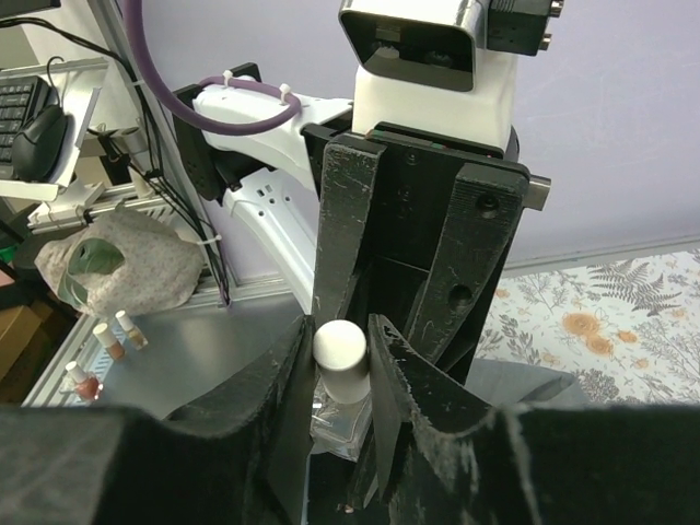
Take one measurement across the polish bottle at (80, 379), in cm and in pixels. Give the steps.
Actual span: about 6.5 cm
Opposite edges: (66, 365), (97, 397)
Span in the image = sqrt((97 - 66)^2 + (397 - 365)^2) = 45 px
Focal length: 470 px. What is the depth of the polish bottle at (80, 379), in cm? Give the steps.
Distance = focal length * actual span / span in the image = 470 * 6.5 / 45 = 67.9 cm
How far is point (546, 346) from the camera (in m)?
0.62
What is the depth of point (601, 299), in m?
0.66
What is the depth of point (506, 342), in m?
0.63
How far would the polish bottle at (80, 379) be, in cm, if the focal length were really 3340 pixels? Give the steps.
Distance = focal length * actual span / span in the image = 3340 * 6.5 / 45 = 482.4 cm
